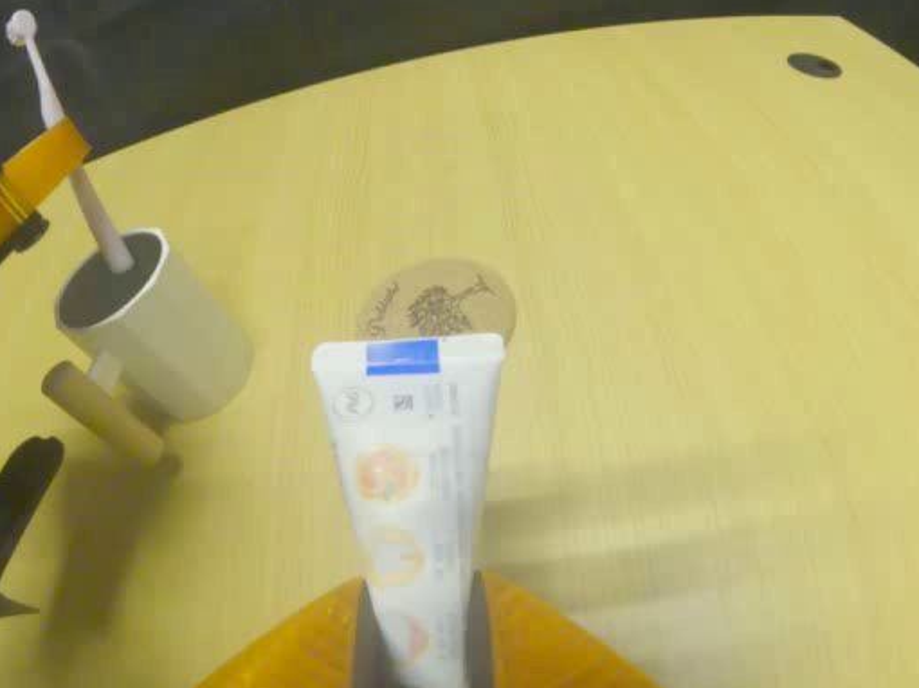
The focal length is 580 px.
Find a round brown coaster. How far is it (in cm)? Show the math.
Position in the image: (436, 299)
Edge pixels: (369, 300), (513, 298)
Size in pixels = sqrt((513 - 369)**2 + (300 - 298)**2) = 144 px
Actual size ~ 8.6 cm
Distance from the camera = focal length * actual size / size in pixels = 580 * 8.6 / 144 = 34.6 cm
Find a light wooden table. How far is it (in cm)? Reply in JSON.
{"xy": [793, 350], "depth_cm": 25.2}
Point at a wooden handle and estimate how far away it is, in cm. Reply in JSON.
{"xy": [105, 413], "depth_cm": 23.7}
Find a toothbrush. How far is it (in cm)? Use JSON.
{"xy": [96, 217], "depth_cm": 25.4}
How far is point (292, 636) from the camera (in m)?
0.108
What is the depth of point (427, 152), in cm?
44.4
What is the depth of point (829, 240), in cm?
28.8
